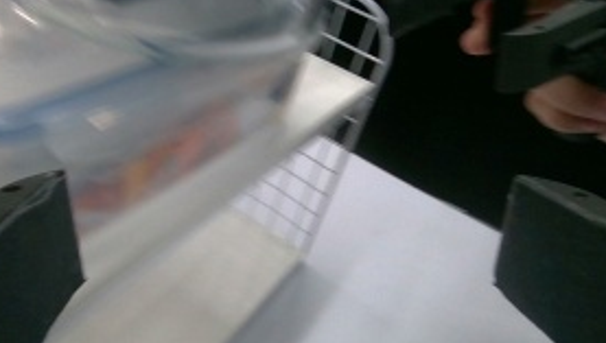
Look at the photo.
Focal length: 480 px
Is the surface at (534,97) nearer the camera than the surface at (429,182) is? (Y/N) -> Y.
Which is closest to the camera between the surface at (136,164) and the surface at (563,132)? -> The surface at (136,164).
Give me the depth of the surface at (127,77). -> 14.4 cm.
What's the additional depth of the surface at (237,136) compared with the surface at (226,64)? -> 4.1 cm.
